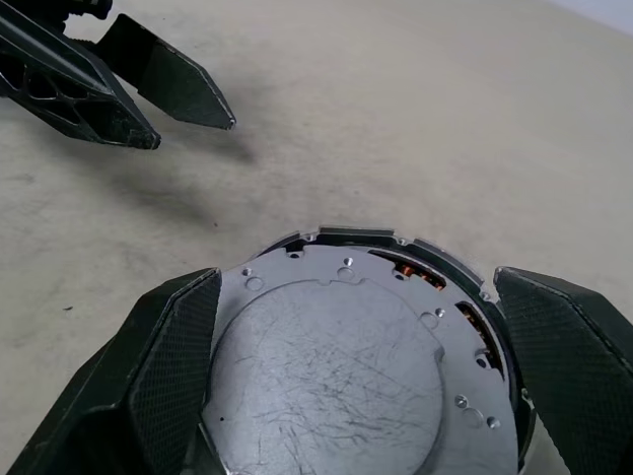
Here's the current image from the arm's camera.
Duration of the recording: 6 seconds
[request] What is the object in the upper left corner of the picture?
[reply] It is a black gripper with two pointed fingers.
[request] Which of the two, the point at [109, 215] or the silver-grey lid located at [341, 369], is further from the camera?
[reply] point at [109, 215]
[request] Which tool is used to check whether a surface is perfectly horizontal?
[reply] A spirit level
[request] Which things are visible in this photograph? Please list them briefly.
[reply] Black gripper fingers, a round metal device, and a pale surface.
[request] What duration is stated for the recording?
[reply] 6 seconds
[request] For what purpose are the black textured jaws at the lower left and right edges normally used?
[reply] They are normally used to grasp and hold objects.
